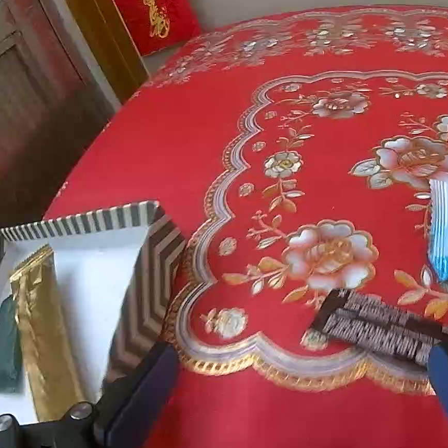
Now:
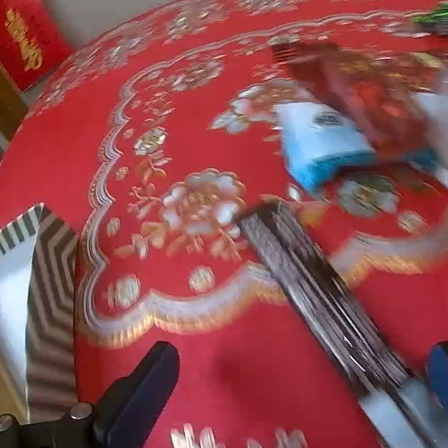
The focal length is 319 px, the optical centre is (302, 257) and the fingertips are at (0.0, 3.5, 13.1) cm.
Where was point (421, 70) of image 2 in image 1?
out of view
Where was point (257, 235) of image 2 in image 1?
[386, 316]
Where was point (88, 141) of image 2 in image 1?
[212, 139]
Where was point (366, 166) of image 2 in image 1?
out of view
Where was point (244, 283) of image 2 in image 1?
[357, 359]
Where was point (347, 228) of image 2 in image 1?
out of view
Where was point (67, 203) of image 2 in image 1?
[177, 199]
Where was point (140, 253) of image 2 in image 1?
[253, 288]
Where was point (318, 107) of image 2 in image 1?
out of view
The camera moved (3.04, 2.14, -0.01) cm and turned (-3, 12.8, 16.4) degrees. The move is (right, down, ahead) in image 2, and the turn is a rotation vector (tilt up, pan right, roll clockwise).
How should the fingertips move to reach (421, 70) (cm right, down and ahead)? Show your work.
Same point in image 1: out of view, so can't triangulate
Estimated depth ≈ 17.1 cm
Right of the camera ≈ 7.8 cm
Down from the camera ≈ -12.2 cm
From the fingertips = (right, down, depth) - fingertips = (7.8, -12.2, 17.1) - (0.0, 3.5, 13.1) = (7.8, -15.7, 4.0) cm
Between the fingers? no
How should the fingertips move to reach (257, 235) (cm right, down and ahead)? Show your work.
Same point in image 1: (386, 316)
Lens distortion: small
Corrected for the turn = (386, 316) rotated by (3, -12.8, -16.4) degrees = (324, 282)
Shift in x = 324 - 257 = 67 px
Pixels from centre = 324 - 302 = 22 px
Depth = (focal length · move right - pixels from centre · move ahead) / shift = (319 · 3.04 - 22 · (-0.01)) / 67 = (969.76 - (-0.22)) / 67 = 969.98 / 67 = 14.5 cm
Right of the camera = (x - centre x) · depth / focal length = (257 - 302) · 14.5 / 319 = -2.0 cm
Down from the camera = (y - centre y) · depth / focal length = (235 - 257) · 14.5 / 319 = -1.0 cm
From the fingertips = (right, down, depth) - fingertips = (-2.0, -1.0, 14.5) - (0.0, 3.5, 13.1) = (-2.0, -4.5, 1.4) cm
Between the fingers? no
